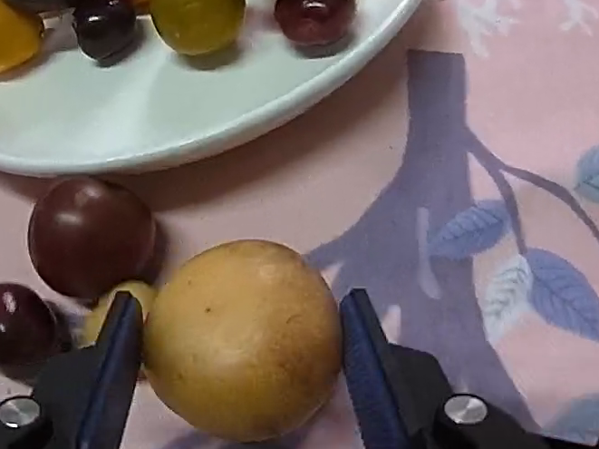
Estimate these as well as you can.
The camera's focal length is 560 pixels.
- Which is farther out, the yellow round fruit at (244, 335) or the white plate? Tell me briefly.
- That would be the white plate.
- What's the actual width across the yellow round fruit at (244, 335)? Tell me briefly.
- 0.040 m or so.
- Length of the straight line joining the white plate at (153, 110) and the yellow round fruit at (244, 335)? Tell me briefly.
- 0.133 m
